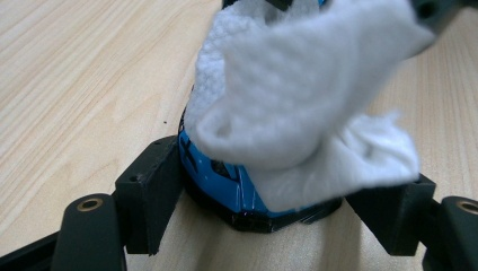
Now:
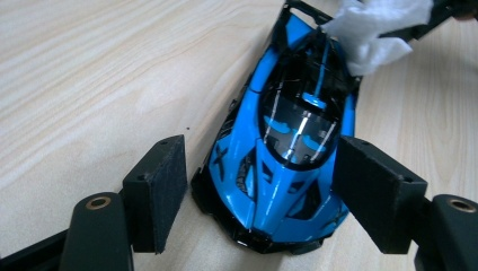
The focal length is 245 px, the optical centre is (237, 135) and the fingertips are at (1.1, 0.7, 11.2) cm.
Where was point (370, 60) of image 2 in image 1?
out of view
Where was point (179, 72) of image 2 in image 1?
[150, 70]
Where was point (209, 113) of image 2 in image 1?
[184, 101]
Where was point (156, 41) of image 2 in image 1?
[123, 48]
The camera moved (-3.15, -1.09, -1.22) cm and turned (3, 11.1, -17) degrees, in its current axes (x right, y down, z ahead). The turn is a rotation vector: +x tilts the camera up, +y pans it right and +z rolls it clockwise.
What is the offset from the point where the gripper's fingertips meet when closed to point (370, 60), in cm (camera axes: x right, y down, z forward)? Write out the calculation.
Same point in image 1: out of view, so can't triangulate
Estimated depth ≈ 11.7 cm
Right of the camera = (x − centre x) × depth / focal length = (370 − 237) × 11.7 / 245 = 6.4 cm
Down from the camera = (y − centre y) × depth / focal length = (60 − 135) × 11.7 / 245 = -3.6 cm
From the fingertips = (right, down, depth) − fingertips = (6.4, -3.6, 11.7) − (1.1, 0.7, 11.2) = (5.3, -4.3, 0.5) cm
Is that point where the fingertips would close? no
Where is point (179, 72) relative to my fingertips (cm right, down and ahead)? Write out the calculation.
Same point in image 1: (150, 70)
Lens distortion: small
Corrected for the turn = (150, 70) rotated by (-3, -11.1, 17) degrees = (118, 47)
Parallax in x = 118 − 179 = -61 px
Pixels from centre = 118 − 237 = -119 px
Depth = (focal length × move right − pixels from centre × move ahead) / parallax = (245 × (-3.15) − (-119) × (-1.22)) / (-61) = (-771.75 − 145.18) / (-61) = -916.93 / (-61) = 15.0 cm
Right of the camera = (x − centre x) × depth / focal length = (179 − 237) × 15.0 / 245 = -3.6 cm
Down from the camera = (y − centre y) × depth / focal length = (72 − 135) × 15.0 / 245 = -3.9 cm
From the fingertips = (right, down, depth) − fingertips = (-3.6, -3.9, 15.0) − (1.1, 0.7, 11.2) = (-4.7, -4.6, 3.8) cm
Is that point where the fingertips would close? no
